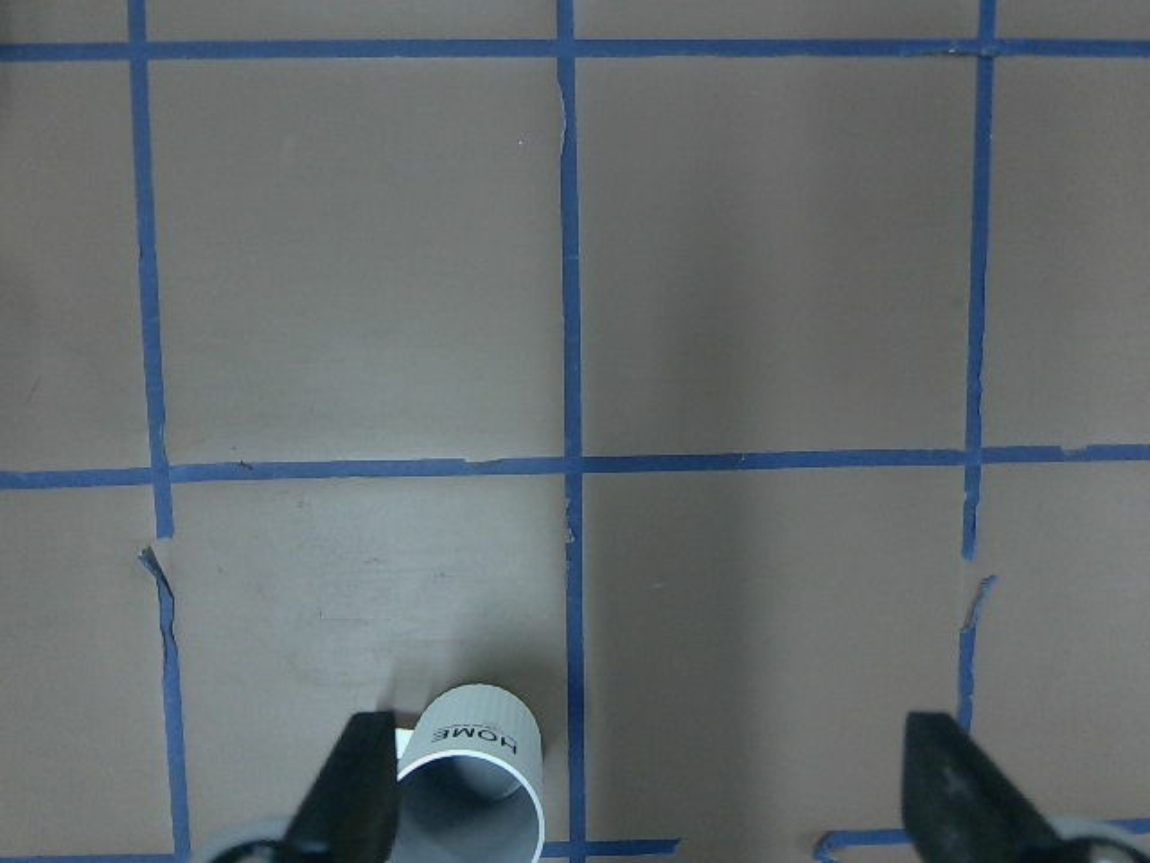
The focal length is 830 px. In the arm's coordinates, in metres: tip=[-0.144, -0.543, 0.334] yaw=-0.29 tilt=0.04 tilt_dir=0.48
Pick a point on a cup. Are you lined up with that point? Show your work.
Cup: pixel (500, 754)
Going straight down, the gripper lands at: (584, 489)
Error right in the picture ≈ -0.047 m
Error up in the picture ≈ -0.127 m
Picture right, in the arm's axes = (cos(yaw), sin(yaw)) = (cos(-0.29), sin(-0.29)) = (0.958, -0.286)
Picture up, in the arm's axes = (-sin(yaw), cos(yaw)) = (0.286, 0.958)
Move = error right × picture right + error up × picture up = -0.047 × (0.958, -0.286) + (-0.127) × (0.286, 0.958) = (-0.081, -0.108) m
Goal = tip + move = (-0.144, -0.543) + (-0.081, -0.108) = (-0.225, -0.651) m
Length of the move = √((-0.081)² + (-0.108)²) = 0.135 m
Lined up (within 0.02 m)? 0.135 ≥ 0.02, so no
